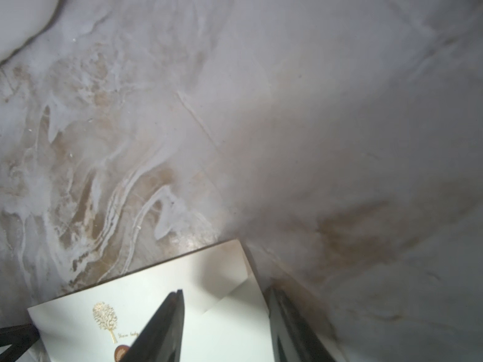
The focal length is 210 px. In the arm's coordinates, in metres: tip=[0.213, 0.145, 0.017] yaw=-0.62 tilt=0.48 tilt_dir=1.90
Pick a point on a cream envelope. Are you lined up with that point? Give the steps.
Cream envelope: pixel (100, 316)
Spot straight below the gripper: (233, 292)
Error right in the image ≈ -0.097 m
Error up in the image ≈ -0.045 m
Image right, in the arm's axes = (cos(yaw), sin(yaw)) = (cos(-0.62), sin(-0.62)) = (0.814, -0.581)
Image up, in the arm's axes = (-sin(yaw), cos(yaw)) = (0.581, 0.814)
Move = error right · image right + error up · image up = -0.097 · (0.814, -0.581) + (-0.045) · (0.581, 0.814) = (-0.105, 0.020) m
New position = tip + move = (0.213, 0.145) + (-0.105, 0.020) = (0.108, 0.165) m
Length of the move = √((-0.105)² + 0.020²) = 0.107 m
Lined up (within 0.02 m)? 0.107 ≥ 0.02, so no
